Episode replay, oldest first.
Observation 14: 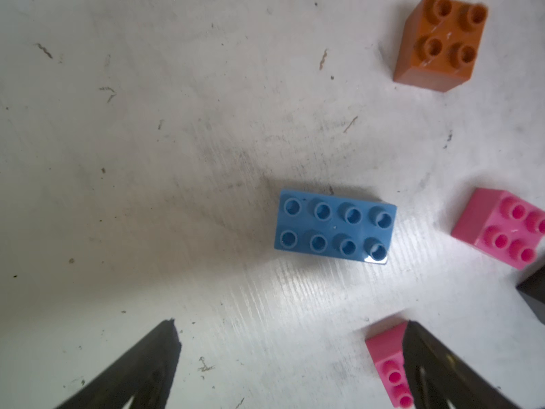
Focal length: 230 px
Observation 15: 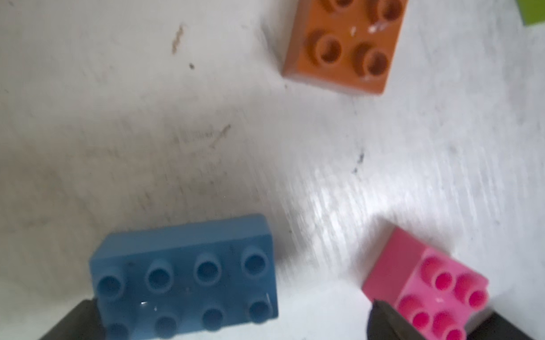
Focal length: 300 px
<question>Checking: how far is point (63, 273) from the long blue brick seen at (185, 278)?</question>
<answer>About 0.056 metres</answer>
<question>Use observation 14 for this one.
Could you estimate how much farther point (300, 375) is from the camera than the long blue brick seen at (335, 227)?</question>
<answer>About 0.034 metres</answer>
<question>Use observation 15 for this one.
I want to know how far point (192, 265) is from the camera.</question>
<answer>About 0.099 metres</answer>
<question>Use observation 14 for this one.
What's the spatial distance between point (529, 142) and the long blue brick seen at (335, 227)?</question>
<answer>About 0.126 metres</answer>
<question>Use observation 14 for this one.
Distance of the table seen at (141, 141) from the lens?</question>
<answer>About 0.145 metres</answer>
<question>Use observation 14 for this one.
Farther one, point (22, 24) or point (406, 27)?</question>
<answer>Point (22, 24)</answer>
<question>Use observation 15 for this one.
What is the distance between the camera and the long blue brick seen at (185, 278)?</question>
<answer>About 0.099 metres</answer>
